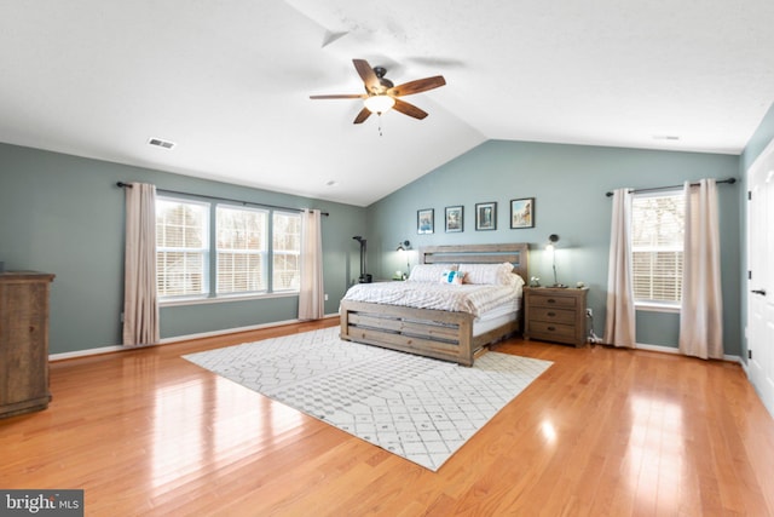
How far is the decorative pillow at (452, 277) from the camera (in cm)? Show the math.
Opposite edges: (441, 276), (464, 279)
Actual span ≈ 36.9 cm
Span in the image = √((464 - 441)² + (279 - 276)²) = 23 px
Focal length ≈ 350 px
Depth = focal length × actual span / span in the image = 350 × 36.9 / 23 = 561.5 cm
